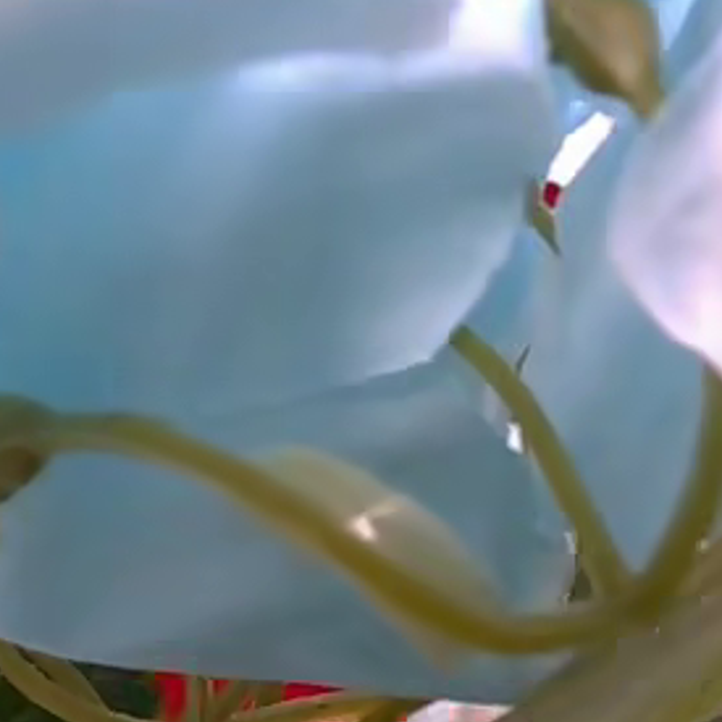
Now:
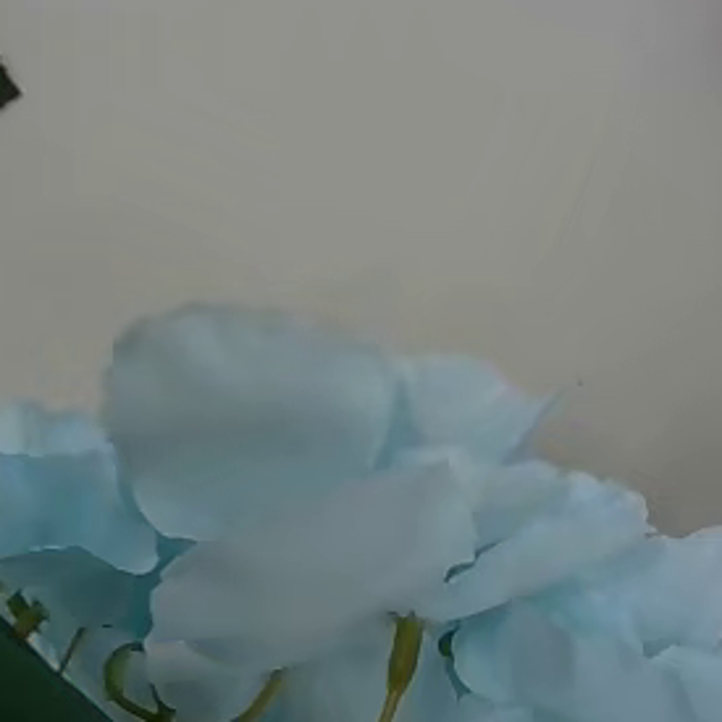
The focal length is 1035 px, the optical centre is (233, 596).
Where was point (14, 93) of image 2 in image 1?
out of view
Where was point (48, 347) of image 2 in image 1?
out of view
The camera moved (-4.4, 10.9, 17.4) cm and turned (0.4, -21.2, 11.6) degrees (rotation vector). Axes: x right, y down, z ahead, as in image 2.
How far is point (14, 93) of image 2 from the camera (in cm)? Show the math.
Match in image 1: out of view, so can't triangulate
Estimated depth: about 25.0 cm
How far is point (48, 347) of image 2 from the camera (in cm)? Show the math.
Match in image 1: out of view, so can't triangulate
Estimated depth: about 24.0 cm
